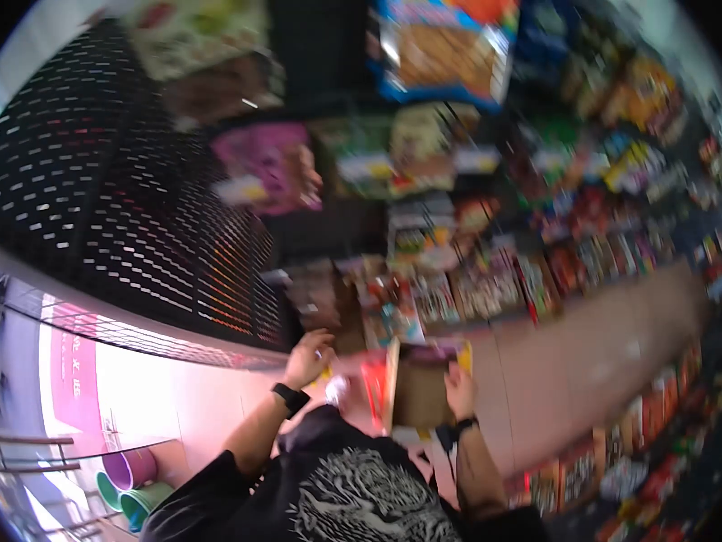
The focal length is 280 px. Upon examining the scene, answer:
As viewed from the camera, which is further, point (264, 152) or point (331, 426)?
point (331, 426)

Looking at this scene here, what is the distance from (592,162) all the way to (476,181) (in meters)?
0.41

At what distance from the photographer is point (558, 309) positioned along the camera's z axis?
4.655 feet

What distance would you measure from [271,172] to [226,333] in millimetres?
375

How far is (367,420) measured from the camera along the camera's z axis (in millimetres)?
1265

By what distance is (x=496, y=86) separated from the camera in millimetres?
276

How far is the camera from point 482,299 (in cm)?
139.5

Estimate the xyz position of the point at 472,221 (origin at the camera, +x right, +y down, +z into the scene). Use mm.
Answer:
(351, -155, 813)

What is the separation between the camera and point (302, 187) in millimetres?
592

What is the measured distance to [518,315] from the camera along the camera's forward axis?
1390 millimetres

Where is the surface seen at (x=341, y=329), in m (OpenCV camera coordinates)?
(-0.091, 0.266, 1.252)

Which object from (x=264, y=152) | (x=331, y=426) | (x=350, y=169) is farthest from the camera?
(x=331, y=426)

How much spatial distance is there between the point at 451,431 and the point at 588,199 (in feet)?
3.06

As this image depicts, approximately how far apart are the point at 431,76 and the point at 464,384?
60.5 centimetres

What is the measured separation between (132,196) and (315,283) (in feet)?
2.33

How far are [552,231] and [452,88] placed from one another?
88.7cm

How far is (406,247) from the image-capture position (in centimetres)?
77.9

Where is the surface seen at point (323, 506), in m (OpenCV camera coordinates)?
(-0.043, 0.272, 0.232)

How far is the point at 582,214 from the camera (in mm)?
825

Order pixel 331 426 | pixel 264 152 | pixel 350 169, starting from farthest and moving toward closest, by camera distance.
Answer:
pixel 331 426 > pixel 264 152 > pixel 350 169

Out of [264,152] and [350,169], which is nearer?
[350,169]

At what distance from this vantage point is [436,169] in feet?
1.91

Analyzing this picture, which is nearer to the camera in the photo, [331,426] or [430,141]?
[430,141]
